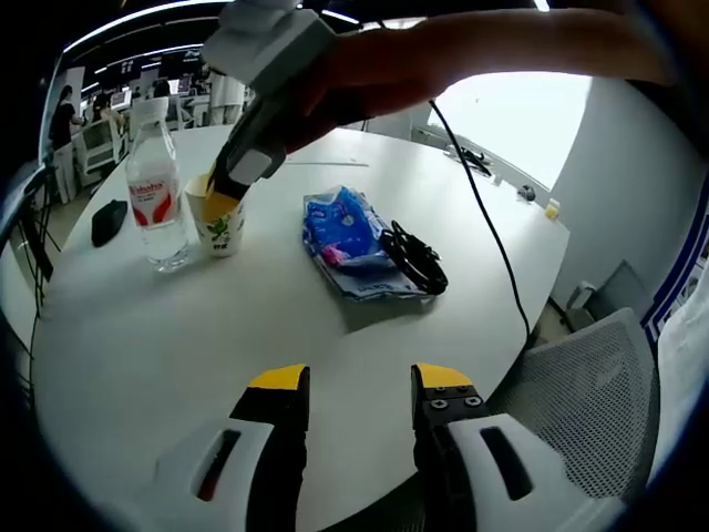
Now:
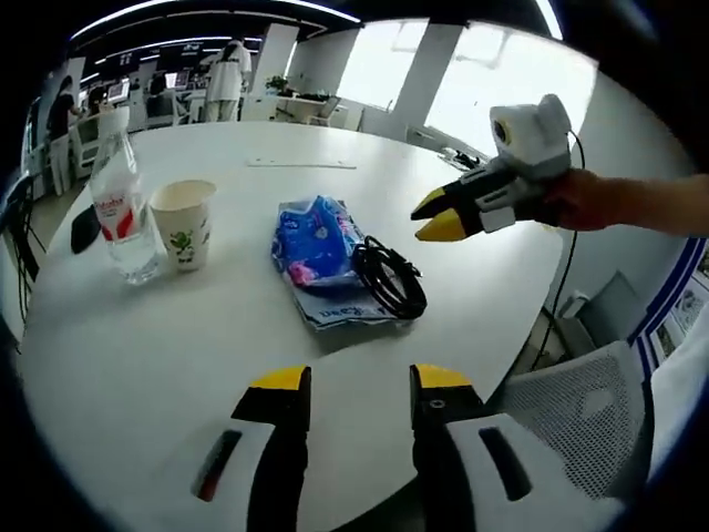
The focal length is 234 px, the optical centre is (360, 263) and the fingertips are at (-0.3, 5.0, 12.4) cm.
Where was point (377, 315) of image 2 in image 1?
[406, 290]
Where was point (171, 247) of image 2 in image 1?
[206, 233]
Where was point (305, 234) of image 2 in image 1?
[332, 222]
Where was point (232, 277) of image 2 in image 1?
[265, 262]
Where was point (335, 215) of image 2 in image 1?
[359, 204]
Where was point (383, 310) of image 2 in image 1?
[411, 287]
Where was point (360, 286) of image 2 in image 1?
[390, 265]
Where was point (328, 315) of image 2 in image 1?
[363, 290]
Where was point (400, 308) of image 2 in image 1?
[427, 284]
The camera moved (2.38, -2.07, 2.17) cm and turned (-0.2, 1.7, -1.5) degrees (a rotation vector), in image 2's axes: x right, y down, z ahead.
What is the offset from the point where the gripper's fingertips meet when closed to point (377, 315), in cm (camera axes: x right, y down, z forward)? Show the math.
Match in image 1: (406, 290)
Lens distortion: small
Without the rotation = (406, 290) rotated by (0.2, -1.7, 1.5) degrees = (398, 290)
Parallax in y = 290 − 315 = -25 px
Pixels from centre = 290 − 263 = 27 px
Depth = (focal length × move down − pixels from centre × move ahead) / parallax = (234 × (-2.07) − 27 × 2.17) / (-25) = (-484.38 − 58.59) / (-25) = -542.97 / (-25) = 21.7 cm
Right of the camera = (x − centre x) × depth / focal length = (377 − 360) × 21.7 / 234 = 1.6 cm
Down from the camera = (y − centre y) × depth / focal length = (315 − 263) × 21.7 / 234 = 4.8 cm
From the fingertips = (right, down, depth) − fingertips = (1.6, 4.8, 21.7) − (-0.3, 5.0, 12.4) = (1.9, -0.2, 9.3) cm
Would the fingertips close on that exact spot? no
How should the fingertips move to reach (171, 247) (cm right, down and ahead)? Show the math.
Match in image 1: (206, 233)
Lens distortion: too large to triangulate
Depth ≈ 17.3 cm
Right of the camera ≈ -18.6 cm
Down from the camera ≈ -1.6 cm
From the fingertips = (right, down, depth) − fingertips = (-18.6, -1.6, 17.3) − (-0.3, 5.0, 12.4) = (-18.3, -6.6, 4.9) cm
Would the fingertips close on that exact spot? no
